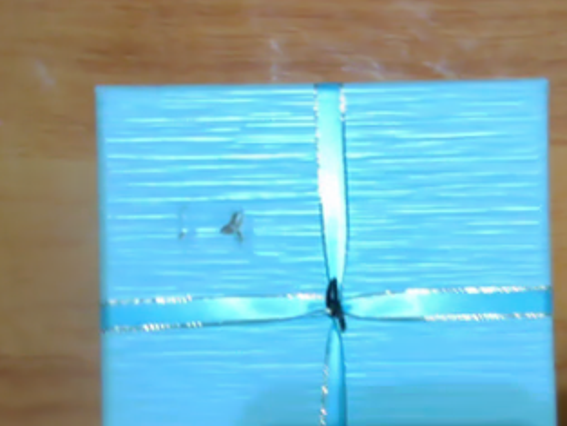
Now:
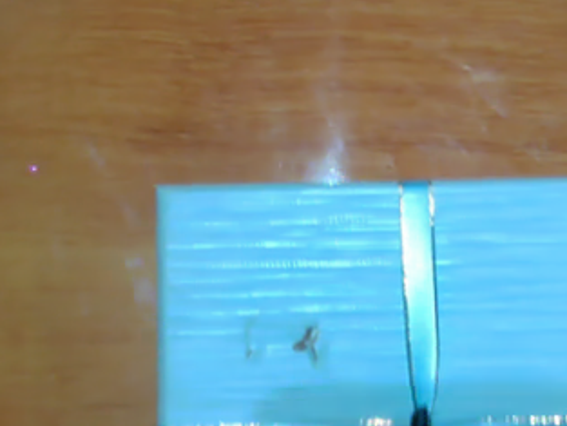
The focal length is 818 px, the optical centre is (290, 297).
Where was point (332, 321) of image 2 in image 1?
[255, 207]
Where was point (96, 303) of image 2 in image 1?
[49, 211]
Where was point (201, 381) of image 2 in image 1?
[139, 260]
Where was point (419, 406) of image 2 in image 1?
[331, 280]
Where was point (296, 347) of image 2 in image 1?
[223, 230]
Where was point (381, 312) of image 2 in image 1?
[298, 199]
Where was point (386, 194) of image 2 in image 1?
[303, 94]
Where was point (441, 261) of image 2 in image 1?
[350, 154]
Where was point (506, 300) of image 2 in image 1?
[408, 188]
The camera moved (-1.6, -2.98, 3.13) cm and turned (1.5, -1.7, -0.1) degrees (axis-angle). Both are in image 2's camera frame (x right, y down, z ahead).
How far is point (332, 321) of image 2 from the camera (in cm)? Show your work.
Match in image 1: (255, 207)
Lens distortion: small
With the camera's turn undone = (255, 207) rotated by (-1.5, 1.7, 0.1) degrees = (279, 229)
Disparity in y = 229 − 321 = -92 px
Pixels from centre = 229 − 297 = -68 px
Depth = (focal length × move down − pixels from centre × move ahead) ÷ disparity = (818 × (-2.98) − (-68) × 3.13) ÷ (-92) = (-2437.64 − (-212.84)) ÷ (-92) = -2224.8 ÷ (-92) = 24.2 cm
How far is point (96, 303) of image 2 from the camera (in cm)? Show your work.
Match in image 1: (49, 211)
Lens distortion: small
With the camera's turn undone = (49, 211) rotated by (-1.5, 1.7, 0.1) degrees = (76, 233)
Disparity in y = 233 − 303 = -70 px
Pixels from centre = 233 − 297 = -64 px
Depth = (focal length × move down − pixels from centre × move ahead) ÷ disparity = (818 × (-2.98) − (-64) × 3.13) ÷ (-70) = (-2437.64 − (-200.32)) ÷ (-70) = -2237.32 ÷ (-70) = 32.0 cm
